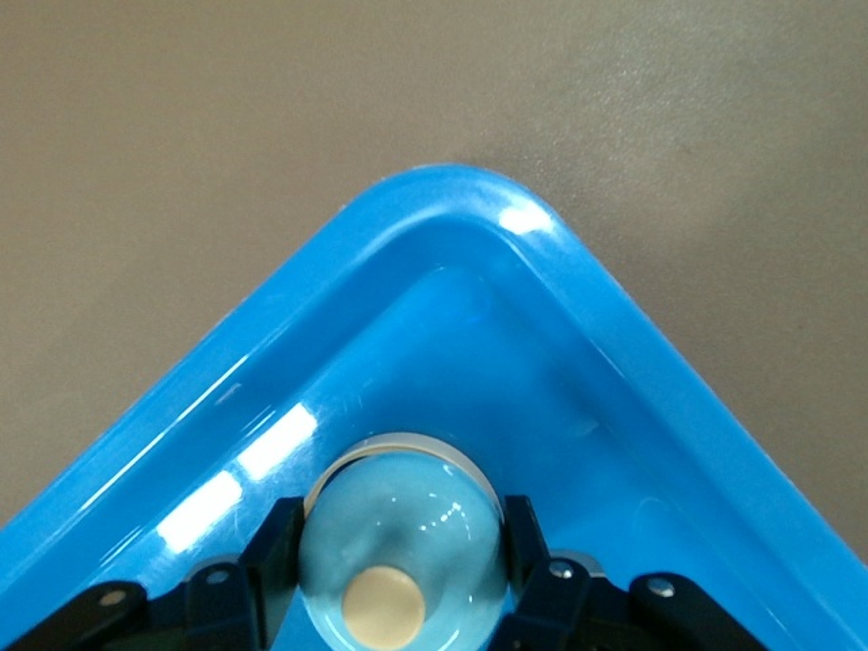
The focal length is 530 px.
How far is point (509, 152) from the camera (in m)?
0.16
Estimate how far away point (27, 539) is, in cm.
14.4
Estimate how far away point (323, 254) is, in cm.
13.1
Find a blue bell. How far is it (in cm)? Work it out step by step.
Pixel: (400, 530)
Endpoints: (300, 541), (503, 541)
Span in pixels = 503 − 300 = 203 px
Actual span ≈ 5.4 cm
Distance from the camera = focal length × actual span ÷ span in pixels = 530 × 5.4 ÷ 203 = 14.1 cm
